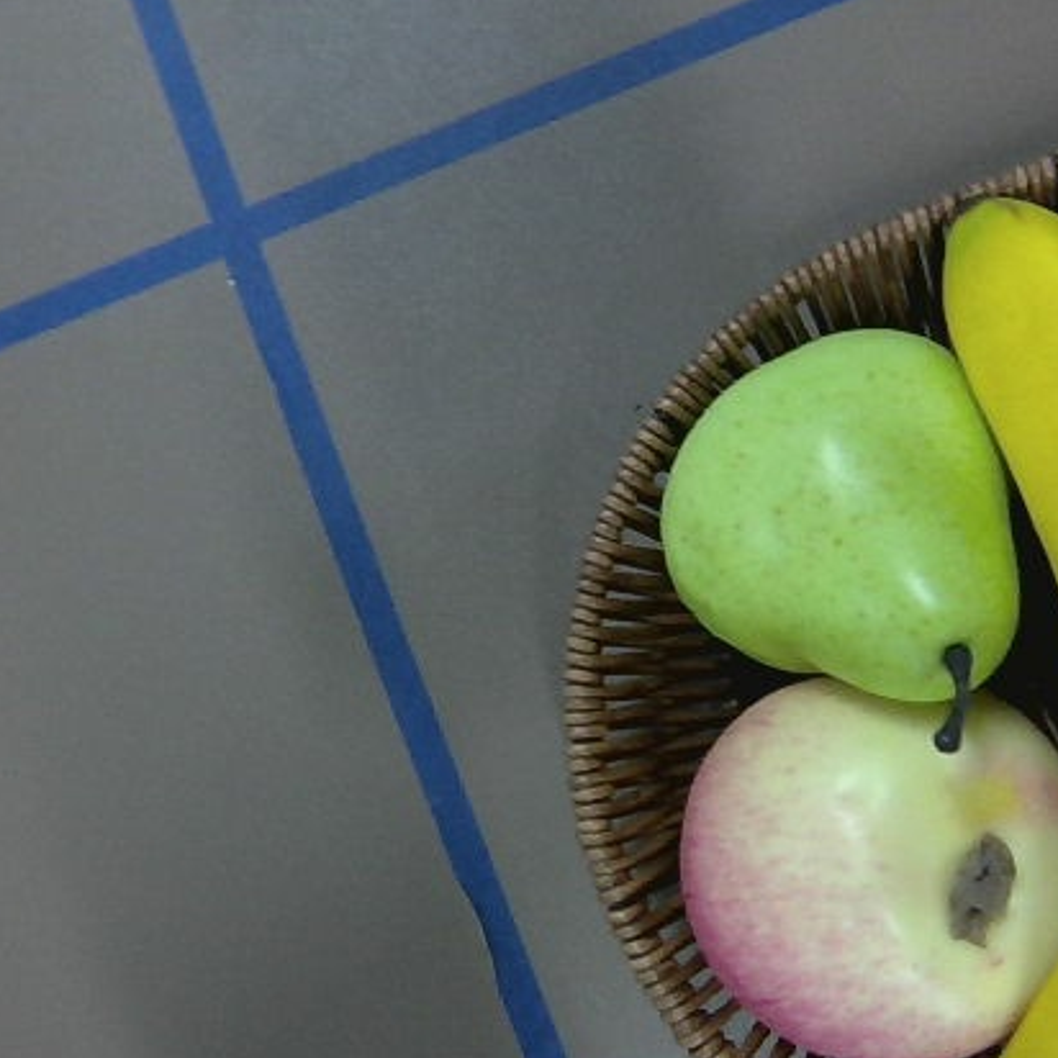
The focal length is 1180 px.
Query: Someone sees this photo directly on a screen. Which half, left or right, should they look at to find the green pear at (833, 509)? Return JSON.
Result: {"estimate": "right"}
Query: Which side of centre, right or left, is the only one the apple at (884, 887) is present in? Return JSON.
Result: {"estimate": "right"}
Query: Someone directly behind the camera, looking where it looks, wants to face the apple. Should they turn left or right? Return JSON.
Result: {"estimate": "right"}
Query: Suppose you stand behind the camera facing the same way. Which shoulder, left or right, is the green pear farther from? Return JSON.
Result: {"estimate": "left"}
